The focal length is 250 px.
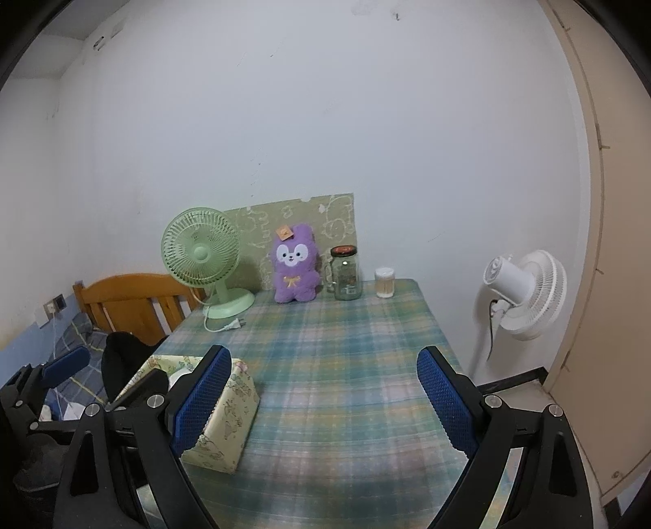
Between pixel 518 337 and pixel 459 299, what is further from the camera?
pixel 459 299

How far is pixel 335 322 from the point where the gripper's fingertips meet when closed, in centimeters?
48.3

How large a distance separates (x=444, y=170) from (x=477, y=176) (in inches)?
4.72

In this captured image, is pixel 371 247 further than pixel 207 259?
Yes

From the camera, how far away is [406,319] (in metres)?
0.572

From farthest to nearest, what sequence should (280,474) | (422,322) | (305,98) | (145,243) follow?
(145,243) → (305,98) → (422,322) → (280,474)

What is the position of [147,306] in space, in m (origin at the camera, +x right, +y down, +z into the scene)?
(-0.762, 0.113, 0.885)

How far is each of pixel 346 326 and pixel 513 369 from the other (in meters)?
1.024

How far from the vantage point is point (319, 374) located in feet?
1.459

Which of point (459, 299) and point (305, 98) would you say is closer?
point (305, 98)

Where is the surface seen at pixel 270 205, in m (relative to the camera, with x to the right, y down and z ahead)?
(-0.161, -0.228, 0.732)

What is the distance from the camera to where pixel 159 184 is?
708 millimetres

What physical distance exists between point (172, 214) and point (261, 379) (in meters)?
0.667

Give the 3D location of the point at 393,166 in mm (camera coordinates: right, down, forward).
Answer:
(205, -332, 660)

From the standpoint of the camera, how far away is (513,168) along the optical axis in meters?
0.607

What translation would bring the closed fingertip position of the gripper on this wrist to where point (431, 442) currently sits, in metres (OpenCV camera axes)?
(0.149, 0.189, 0.143)

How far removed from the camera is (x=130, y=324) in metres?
0.937

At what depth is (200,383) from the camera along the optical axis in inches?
3.18

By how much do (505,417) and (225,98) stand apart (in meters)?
0.896

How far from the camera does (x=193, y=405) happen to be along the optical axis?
2.87 inches

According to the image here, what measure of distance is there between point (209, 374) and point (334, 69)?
807 millimetres

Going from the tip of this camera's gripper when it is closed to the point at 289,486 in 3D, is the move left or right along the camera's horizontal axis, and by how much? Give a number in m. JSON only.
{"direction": "left", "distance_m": 0.044}

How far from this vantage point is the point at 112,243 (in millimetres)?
803

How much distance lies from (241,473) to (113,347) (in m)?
0.852

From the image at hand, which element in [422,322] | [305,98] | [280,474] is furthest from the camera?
[305,98]

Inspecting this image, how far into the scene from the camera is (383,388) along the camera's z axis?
38.7 cm

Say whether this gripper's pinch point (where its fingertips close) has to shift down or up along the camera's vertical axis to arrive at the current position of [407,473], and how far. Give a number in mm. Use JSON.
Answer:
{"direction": "down", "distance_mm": 211}
